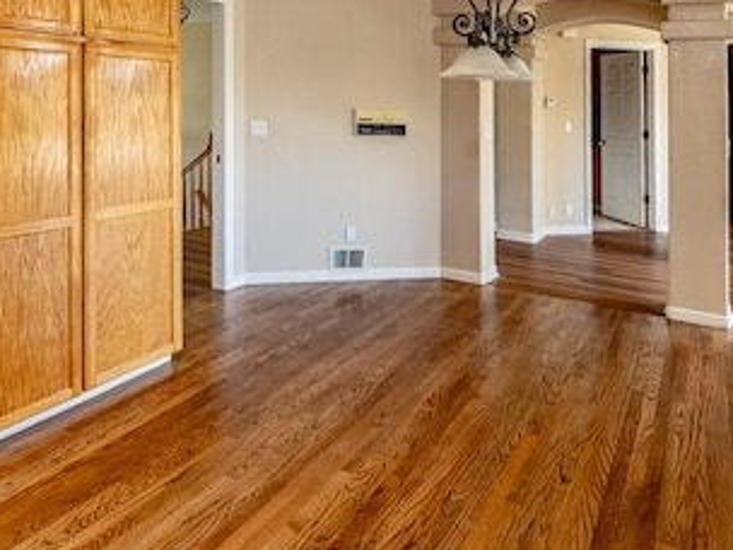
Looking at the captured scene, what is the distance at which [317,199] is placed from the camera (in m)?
5.51

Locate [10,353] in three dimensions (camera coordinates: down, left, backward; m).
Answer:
(0.30, 1.39, -2.73)

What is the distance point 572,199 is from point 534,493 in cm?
622

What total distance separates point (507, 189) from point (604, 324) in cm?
347

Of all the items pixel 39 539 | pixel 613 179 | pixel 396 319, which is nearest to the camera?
pixel 39 539

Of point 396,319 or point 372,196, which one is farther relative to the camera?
point 372,196

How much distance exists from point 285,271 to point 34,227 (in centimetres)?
289

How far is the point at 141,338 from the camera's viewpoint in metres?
3.41

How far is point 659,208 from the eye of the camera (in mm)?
8536

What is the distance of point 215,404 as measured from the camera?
3.28 m

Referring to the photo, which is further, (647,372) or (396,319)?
(396,319)

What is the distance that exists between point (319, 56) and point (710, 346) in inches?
129

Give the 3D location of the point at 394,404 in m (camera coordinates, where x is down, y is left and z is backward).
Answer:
(0.57, -0.12, -3.33)

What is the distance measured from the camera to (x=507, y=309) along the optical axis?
16.3ft

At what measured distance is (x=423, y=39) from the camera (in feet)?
17.9

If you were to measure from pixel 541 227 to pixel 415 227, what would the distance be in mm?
2669

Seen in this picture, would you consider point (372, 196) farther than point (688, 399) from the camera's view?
Yes

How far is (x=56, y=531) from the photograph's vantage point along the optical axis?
2268 mm

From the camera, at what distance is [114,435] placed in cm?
293

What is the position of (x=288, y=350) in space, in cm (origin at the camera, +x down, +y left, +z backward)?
(41, 45, -402)

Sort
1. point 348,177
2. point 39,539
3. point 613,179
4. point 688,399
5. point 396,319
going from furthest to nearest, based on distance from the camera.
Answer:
point 613,179 → point 348,177 → point 396,319 → point 688,399 → point 39,539

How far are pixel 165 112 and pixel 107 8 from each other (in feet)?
1.93

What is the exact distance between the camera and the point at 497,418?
3.20m
